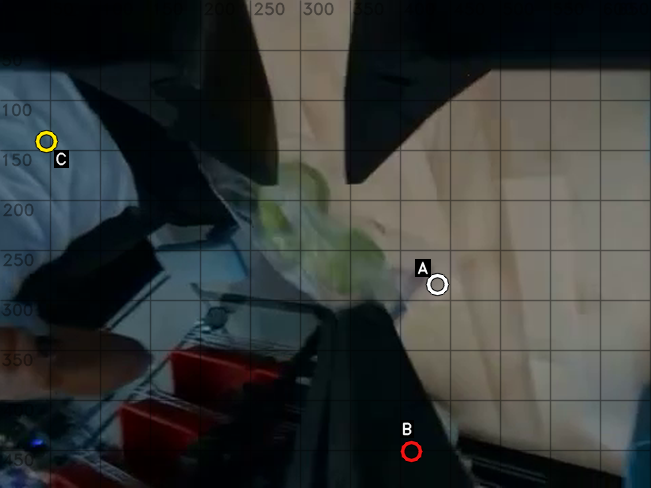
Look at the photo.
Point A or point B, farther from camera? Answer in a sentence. I'd go with point A.
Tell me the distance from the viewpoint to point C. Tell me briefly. Estimated at 62.3 cm.
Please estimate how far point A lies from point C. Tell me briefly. 56.2 cm or so.
